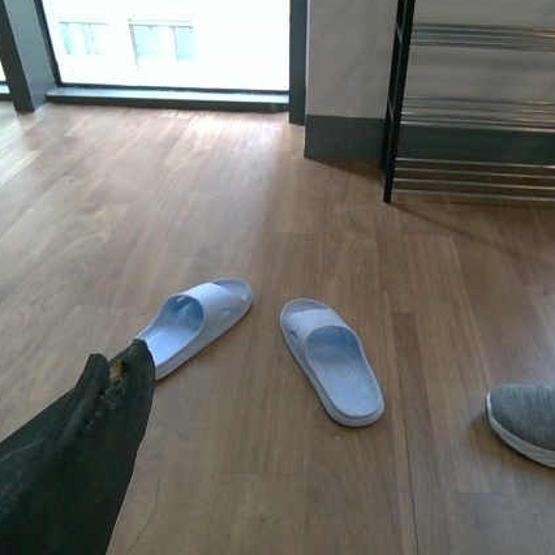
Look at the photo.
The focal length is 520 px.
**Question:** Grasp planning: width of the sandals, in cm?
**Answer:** 9.1 centimetres.

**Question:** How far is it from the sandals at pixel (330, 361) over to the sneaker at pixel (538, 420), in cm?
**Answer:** 27.8 centimetres.

